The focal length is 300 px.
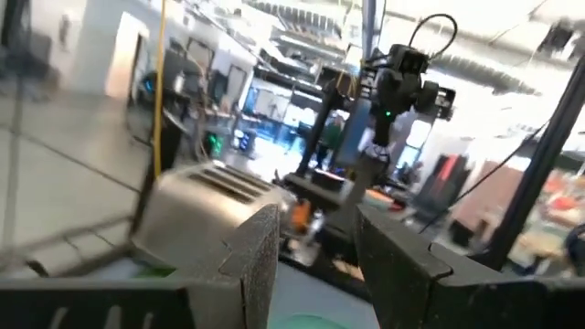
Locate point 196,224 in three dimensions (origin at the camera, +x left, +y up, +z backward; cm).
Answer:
(18.4, -10.8, -55.6)

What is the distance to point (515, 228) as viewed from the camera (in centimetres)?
65.1

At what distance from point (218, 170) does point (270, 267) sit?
1.975 feet

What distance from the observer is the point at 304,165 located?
4.220 feet

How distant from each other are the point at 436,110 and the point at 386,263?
53.5 cm

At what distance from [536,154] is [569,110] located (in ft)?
0.348

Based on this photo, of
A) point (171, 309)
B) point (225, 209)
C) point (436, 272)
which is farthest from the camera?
point (225, 209)

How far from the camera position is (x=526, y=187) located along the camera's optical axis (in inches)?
25.42

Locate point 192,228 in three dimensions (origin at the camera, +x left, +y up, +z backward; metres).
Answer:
(0.194, -0.117, -0.559)

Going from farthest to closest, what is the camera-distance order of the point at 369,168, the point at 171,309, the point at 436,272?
the point at 369,168 > the point at 436,272 > the point at 171,309

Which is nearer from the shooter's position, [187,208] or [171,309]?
[171,309]

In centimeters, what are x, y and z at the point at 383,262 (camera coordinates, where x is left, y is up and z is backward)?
(-2.5, -2.7, -8.4)

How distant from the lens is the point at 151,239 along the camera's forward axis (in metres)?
0.584

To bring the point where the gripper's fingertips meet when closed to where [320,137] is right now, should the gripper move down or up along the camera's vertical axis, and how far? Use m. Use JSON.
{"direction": "up", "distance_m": 0.147}

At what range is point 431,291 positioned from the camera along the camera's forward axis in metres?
0.060

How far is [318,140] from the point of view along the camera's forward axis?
50.63 inches

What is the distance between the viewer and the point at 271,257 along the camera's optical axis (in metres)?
0.086

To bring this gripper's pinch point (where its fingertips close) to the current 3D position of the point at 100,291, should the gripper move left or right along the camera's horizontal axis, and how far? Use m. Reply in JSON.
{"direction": "left", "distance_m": 0.033}

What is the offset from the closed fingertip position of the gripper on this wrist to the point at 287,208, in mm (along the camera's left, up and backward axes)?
(26, -68, -507)

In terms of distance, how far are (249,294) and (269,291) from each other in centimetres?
2.4

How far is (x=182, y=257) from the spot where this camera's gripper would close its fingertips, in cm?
54.0

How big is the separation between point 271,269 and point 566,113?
0.790m

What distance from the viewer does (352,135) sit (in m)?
1.134

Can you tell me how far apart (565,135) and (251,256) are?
2.627 ft

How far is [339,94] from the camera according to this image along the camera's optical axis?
1233 mm

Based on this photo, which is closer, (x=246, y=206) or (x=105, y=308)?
(x=105, y=308)

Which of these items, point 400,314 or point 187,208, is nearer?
point 400,314
